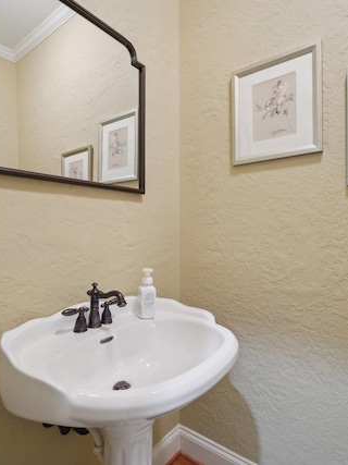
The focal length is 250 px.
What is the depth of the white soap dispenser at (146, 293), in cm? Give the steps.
Endpoints: (149, 267), (144, 319)
Physical size ~ 18.9 cm
Size in the image = sqrt((149 - 144)**2 + (319 - 267)**2) = 52 px
Depth = focal length * physical size / size in the image = 250 * 18.9 / 52 = 90.9 cm
